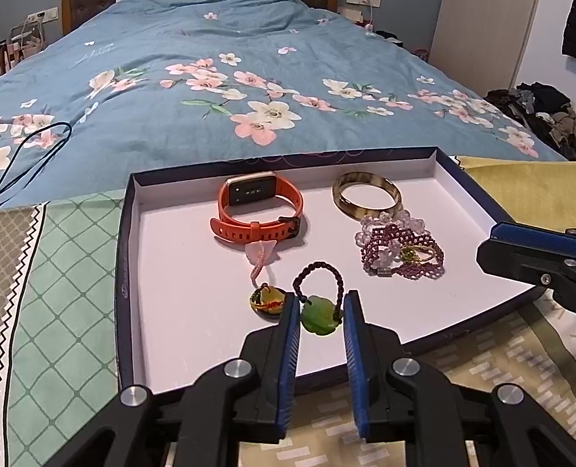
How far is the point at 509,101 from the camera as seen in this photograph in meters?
1.383

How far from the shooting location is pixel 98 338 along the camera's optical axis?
0.182 m

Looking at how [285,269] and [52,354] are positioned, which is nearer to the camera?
[52,354]

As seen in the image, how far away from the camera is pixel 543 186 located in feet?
1.159

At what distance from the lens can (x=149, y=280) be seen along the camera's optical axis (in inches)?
8.59

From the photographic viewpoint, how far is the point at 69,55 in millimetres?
883

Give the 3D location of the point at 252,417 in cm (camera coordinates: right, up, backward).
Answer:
(-0.9, -4.2, -7.0)

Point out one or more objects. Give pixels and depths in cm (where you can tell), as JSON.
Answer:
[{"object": "braided cord", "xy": [319, 316]}, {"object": "blue floral duvet", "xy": [204, 79], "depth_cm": 61.9}, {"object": "pink cord", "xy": [256, 266]}, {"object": "orange smartwatch", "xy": [257, 205], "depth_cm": 28.1}, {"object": "brown bangle", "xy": [366, 193]}]

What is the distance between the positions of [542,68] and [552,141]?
55.7cm

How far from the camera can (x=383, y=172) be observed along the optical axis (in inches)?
12.67

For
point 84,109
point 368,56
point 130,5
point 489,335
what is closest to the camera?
point 489,335

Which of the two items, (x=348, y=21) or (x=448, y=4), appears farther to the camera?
(x=448, y=4)

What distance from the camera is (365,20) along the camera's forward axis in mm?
2043

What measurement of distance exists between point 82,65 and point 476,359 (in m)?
1.064

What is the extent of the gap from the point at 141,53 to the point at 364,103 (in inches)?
22.88

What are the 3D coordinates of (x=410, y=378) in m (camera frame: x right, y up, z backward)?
(0.029, -0.036, -0.074)

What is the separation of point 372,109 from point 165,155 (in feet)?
1.492

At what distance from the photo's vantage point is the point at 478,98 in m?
0.873
